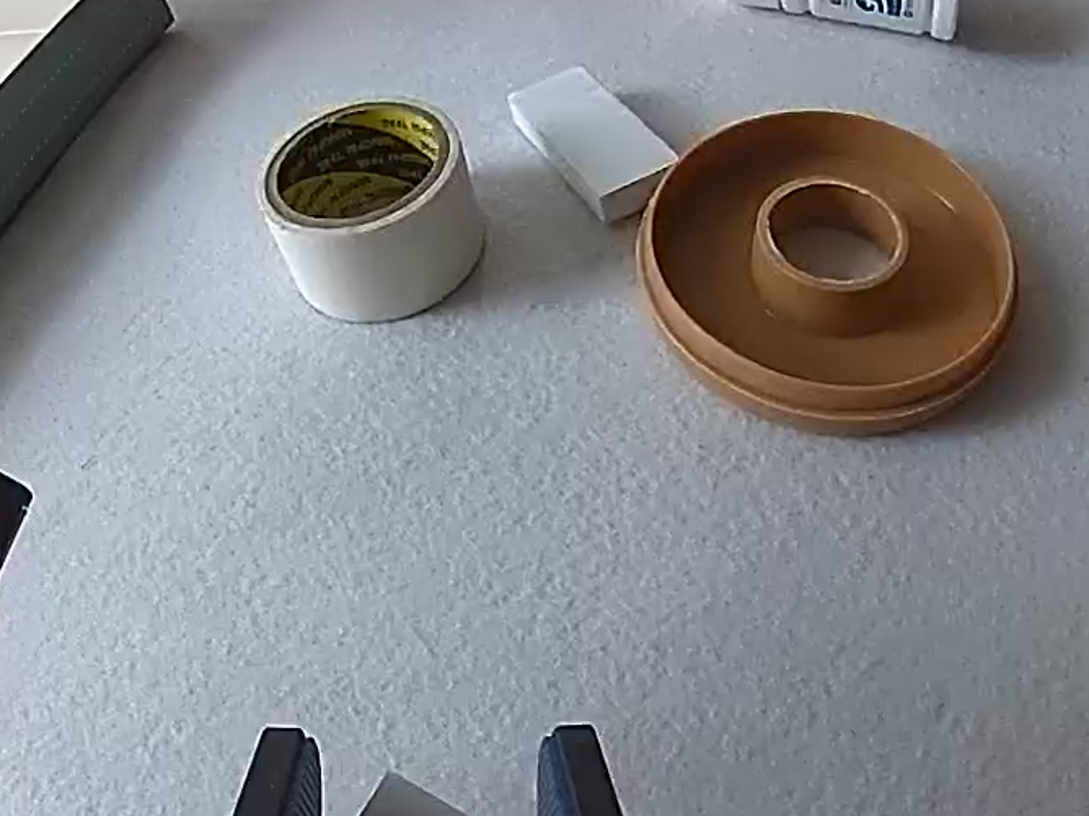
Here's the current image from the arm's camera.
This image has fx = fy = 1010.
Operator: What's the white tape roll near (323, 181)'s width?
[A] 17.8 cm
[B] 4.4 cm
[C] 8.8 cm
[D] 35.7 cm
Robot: [B] 4.4 cm
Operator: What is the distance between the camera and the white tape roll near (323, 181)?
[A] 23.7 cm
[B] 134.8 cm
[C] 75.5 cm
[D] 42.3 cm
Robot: [A] 23.7 cm
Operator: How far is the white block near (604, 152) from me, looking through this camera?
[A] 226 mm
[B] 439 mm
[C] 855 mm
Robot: [A] 226 mm
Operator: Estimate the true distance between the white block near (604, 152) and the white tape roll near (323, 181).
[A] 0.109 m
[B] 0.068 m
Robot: [B] 0.068 m
